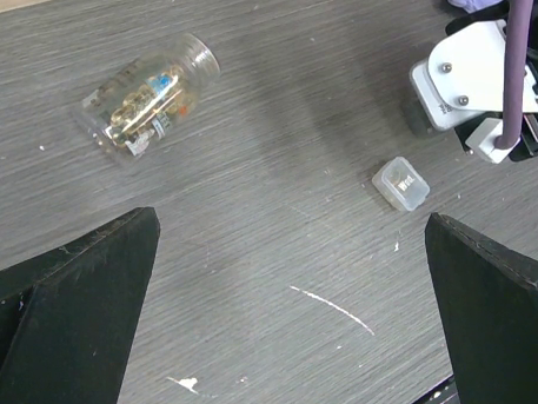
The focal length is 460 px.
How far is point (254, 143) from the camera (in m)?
0.359
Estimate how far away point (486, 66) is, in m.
0.243
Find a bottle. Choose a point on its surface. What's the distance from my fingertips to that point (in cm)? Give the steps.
Where the fingertips would meet: at (289, 219), depth ≈ 14.9 cm
Bottle: at (133, 111), depth ≈ 28.7 cm
Forward = object depth - fingertip depth = 28.7 - 14.9 = 13.8 cm
Right of the fingertips ≈ -9.9 cm
Down from the fingertips ≈ -5.2 cm
Distance = √(forward² + right² + down²) = √(13.8² + (-9.9)² + (-5.2)²) = 17.8 cm
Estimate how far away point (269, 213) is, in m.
0.352
